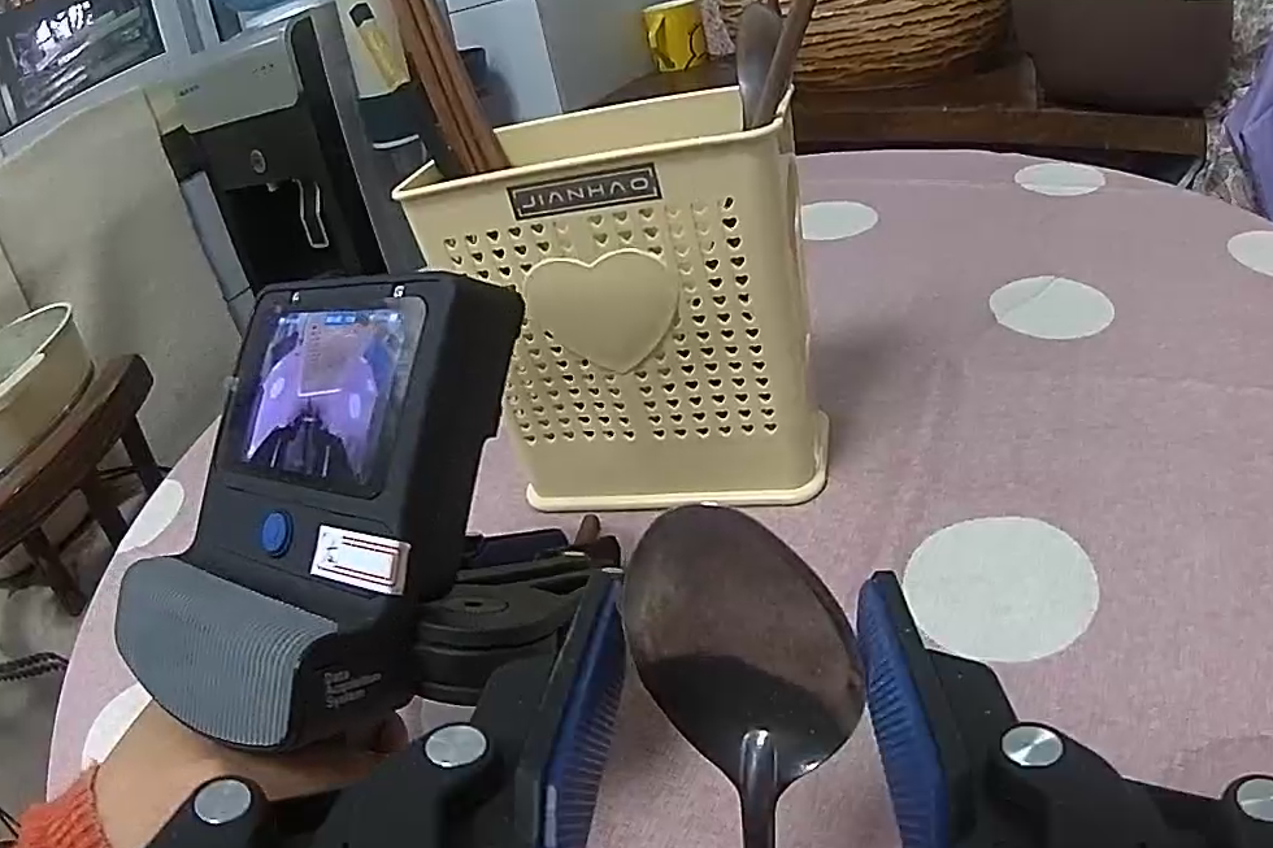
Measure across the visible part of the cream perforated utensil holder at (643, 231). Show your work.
Real span ~ 16.7 cm
Edges: (587, 111), (634, 507)
Span in the image = sqrt((634 - 587)**2 + (507 - 111)**2) = 399 px
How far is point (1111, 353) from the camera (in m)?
0.371
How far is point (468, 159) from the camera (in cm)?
30.4
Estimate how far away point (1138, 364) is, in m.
0.360
